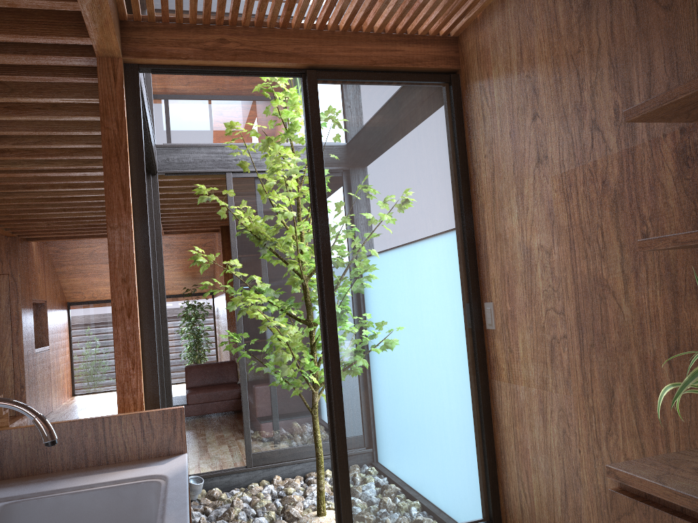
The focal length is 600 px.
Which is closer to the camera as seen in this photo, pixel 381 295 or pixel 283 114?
pixel 381 295

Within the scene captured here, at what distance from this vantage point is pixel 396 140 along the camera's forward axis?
2.88 metres

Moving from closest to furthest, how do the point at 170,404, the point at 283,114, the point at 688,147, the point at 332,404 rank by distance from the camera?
the point at 688,147 → the point at 332,404 → the point at 283,114 → the point at 170,404

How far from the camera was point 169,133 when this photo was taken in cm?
461

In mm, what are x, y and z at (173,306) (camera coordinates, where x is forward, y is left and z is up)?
(10576, 3245, -720)

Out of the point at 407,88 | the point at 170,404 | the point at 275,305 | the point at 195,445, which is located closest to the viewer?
the point at 407,88

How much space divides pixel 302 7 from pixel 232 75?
1.45ft

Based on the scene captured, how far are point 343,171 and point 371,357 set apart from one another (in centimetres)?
87

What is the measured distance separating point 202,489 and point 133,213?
260 cm

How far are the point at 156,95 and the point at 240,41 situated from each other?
7.25ft

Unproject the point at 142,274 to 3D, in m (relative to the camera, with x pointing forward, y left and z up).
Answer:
(2.53, 0.91, -0.04)

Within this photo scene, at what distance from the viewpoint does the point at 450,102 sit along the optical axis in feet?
9.77

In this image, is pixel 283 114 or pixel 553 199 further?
pixel 283 114

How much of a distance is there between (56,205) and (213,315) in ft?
17.4

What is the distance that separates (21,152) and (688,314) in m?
3.88

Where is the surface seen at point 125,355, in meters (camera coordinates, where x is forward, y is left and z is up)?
(2.44, 0.94, -0.37)

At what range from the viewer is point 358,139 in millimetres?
2831

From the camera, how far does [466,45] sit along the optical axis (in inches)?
114

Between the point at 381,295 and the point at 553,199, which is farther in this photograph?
the point at 381,295

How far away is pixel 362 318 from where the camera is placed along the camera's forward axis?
2768 mm

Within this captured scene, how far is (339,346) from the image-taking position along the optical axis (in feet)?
8.95

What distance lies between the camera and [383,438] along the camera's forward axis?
2.75 m

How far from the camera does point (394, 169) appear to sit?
2.87 m
